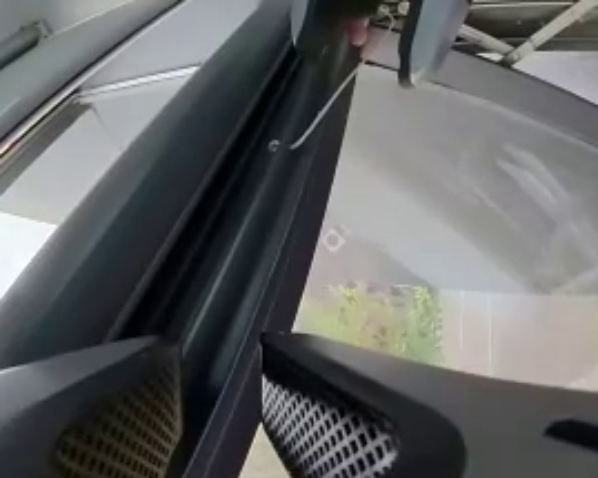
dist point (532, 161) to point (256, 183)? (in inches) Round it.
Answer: roughly 21 in
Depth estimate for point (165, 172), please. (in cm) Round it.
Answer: roughly 14 cm
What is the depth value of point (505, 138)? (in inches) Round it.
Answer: roughly 19 in
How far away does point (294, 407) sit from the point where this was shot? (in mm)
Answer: roughly 103 mm
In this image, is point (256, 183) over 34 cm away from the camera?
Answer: no
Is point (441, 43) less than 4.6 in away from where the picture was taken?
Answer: no
